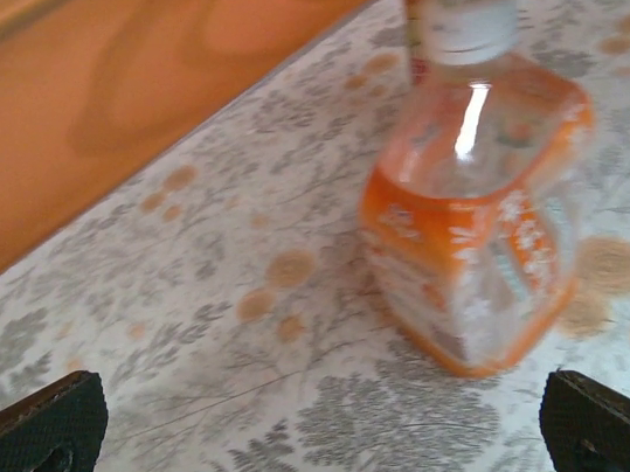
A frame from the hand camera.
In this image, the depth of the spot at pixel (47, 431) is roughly 75 millimetres.
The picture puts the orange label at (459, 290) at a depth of 186 millimetres.
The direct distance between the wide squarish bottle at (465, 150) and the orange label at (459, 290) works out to 58 millimetres.
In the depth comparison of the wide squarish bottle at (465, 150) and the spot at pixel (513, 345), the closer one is the wide squarish bottle at (465, 150).
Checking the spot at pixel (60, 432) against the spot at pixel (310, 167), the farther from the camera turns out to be the spot at pixel (310, 167).
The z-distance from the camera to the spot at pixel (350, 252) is 357 millimetres.
